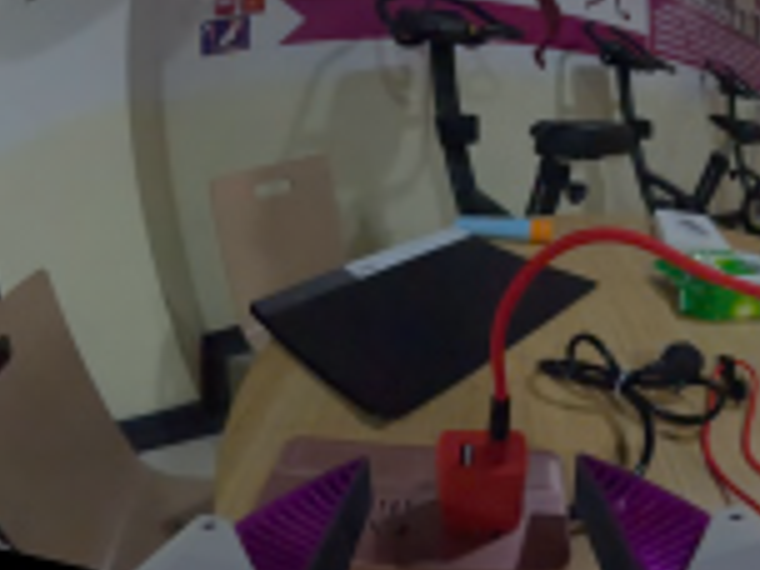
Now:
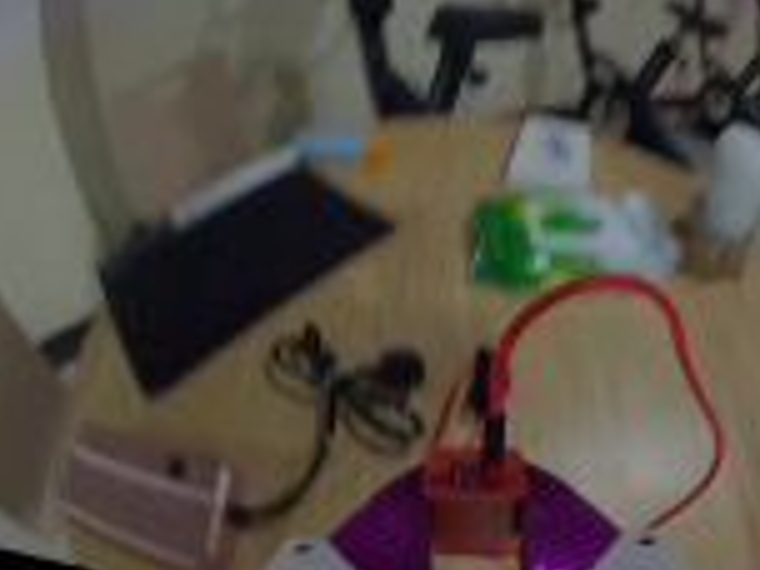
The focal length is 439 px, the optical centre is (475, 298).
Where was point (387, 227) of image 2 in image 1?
[588, 282]
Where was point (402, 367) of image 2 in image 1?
[689, 355]
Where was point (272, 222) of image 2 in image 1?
[471, 277]
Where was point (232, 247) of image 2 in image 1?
[437, 294]
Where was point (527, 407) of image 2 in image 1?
out of view
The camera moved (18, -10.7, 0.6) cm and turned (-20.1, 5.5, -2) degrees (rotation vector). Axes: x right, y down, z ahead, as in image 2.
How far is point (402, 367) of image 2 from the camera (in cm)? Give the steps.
Same point in image 1: (689, 355)
Lens distortion: too large to triangulate
Depth by eye ≈ 29.9 cm
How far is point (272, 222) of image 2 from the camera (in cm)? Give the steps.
Same point in image 1: (471, 277)
Lens distortion: too large to triangulate
Depth by eye ≈ 44.6 cm
